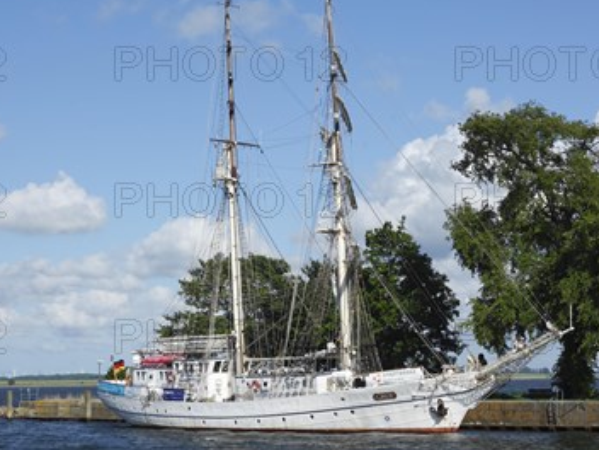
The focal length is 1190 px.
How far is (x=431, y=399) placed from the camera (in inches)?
2847

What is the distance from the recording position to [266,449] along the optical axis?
65.8 metres

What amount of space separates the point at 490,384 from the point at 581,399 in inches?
266

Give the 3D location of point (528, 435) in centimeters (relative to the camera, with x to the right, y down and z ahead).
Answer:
(1356, 1245, 7056)

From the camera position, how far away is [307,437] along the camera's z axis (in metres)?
72.8

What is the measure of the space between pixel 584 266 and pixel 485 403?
35.0ft

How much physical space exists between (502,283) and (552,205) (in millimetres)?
6622

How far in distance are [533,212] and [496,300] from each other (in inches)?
265

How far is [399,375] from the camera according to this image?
73.9 meters

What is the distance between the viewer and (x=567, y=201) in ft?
255

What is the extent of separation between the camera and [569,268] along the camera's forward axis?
76053 millimetres

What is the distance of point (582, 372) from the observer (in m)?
78.3

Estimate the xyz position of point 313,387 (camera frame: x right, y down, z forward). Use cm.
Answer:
(94, 1052, 7697)

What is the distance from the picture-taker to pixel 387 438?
69681mm

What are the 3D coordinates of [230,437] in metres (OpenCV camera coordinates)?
(-4.40, 13.54, 75.83)

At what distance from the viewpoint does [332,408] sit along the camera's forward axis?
2915 inches

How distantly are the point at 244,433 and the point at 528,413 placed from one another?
18403mm

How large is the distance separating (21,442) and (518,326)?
33.7 m
